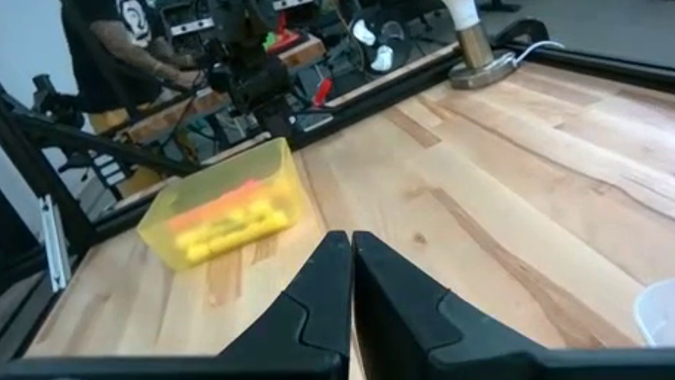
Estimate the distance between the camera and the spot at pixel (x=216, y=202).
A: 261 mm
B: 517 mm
B
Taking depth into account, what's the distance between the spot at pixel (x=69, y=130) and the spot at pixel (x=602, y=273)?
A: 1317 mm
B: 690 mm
B
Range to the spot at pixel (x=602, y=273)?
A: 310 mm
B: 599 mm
A
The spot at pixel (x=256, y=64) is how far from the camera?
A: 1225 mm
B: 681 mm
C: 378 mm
B
